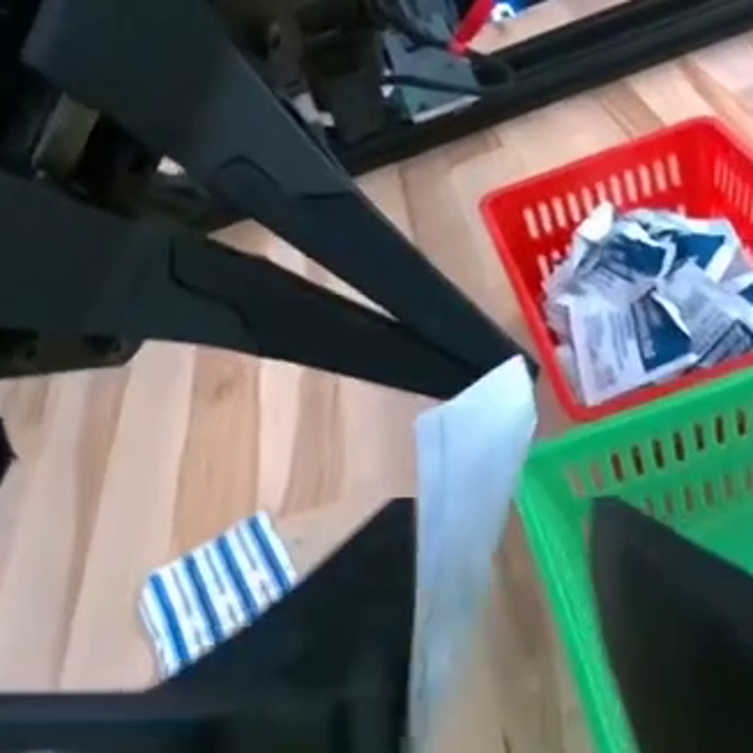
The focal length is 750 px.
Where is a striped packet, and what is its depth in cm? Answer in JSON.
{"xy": [206, 595], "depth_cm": 30.9}
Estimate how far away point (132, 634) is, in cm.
30.8
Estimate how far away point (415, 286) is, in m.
0.104
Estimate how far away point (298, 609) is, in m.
0.071
